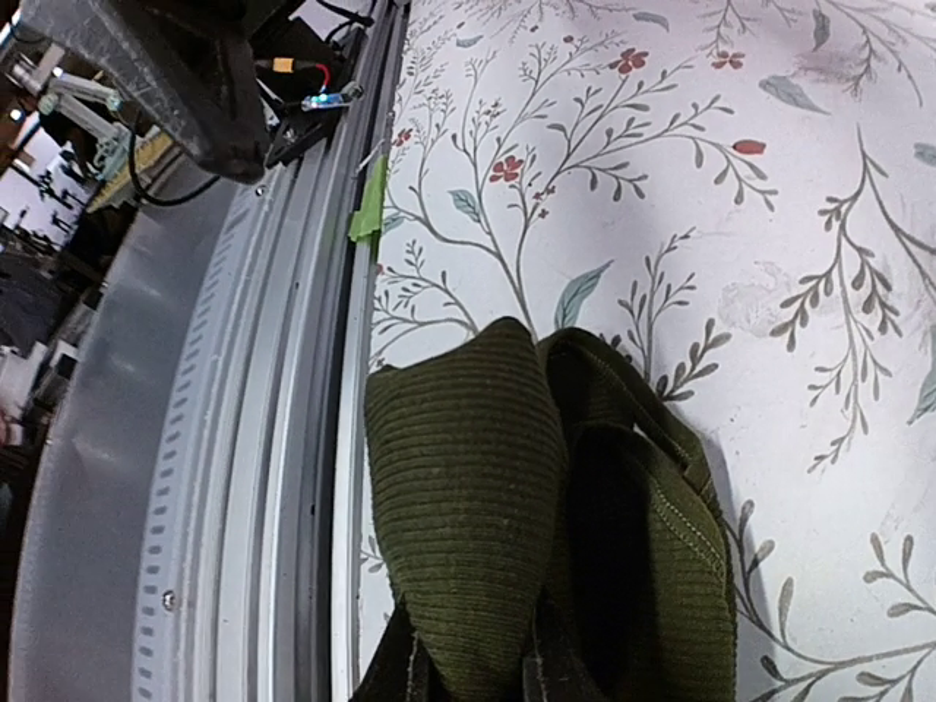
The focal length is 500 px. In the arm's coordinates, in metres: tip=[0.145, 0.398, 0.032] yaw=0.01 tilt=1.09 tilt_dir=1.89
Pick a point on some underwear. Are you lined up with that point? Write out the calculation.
Underwear: pixel (490, 514)
Going straight down, the gripper lands at: (476, 602)
Error right in the picture ~ 0.017 m
Error up in the picture ~ 0.013 m
Picture right, in the arm's axes = (cos(yaw), sin(yaw)) = (cos(0.01), sin(0.01)) = (1.000, 0.010)
Picture up, in the arm's axes = (-sin(yaw), cos(yaw)) = (-0.010, 1.000)
Move = error right * picture right + error up * picture up = 0.017 * (1.000, 0.010) + 0.013 * (-0.010, 1.000) = (0.017, 0.013) m
New position = tip + move = (0.145, 0.398) + (0.017, 0.013) = (0.162, 0.411) m
Distance to move = sqrt(0.017**2 + 0.013**2) = 0.021 m
Lined up (within 0.02 m)? 0.021 >= 0.02, so no
